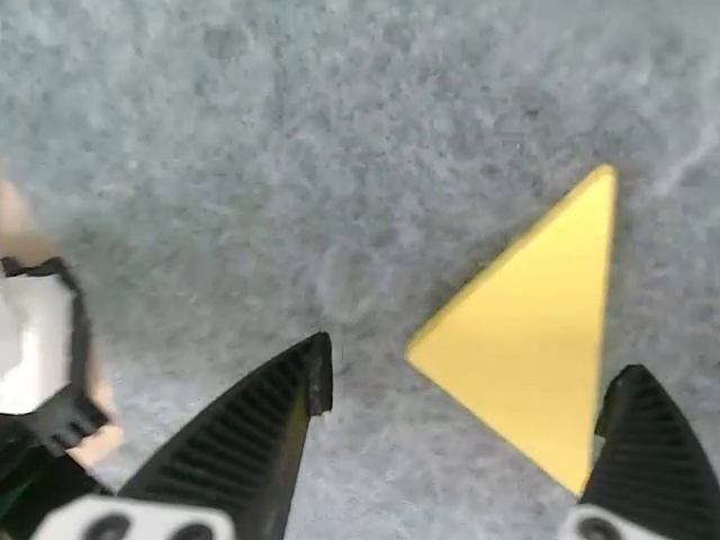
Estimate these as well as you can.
I'd like the distance from the camera to the point at (x=654, y=32). -> The camera is 4.2 inches from the point at (x=654, y=32).
Which is nearer to the camera, would you say: the point at (x=135, y=99) or the point at (x=107, y=297)? -> The point at (x=135, y=99) is nearer.
Camera-to-point at (x=381, y=59) range? -> Approximately 4.8 inches.
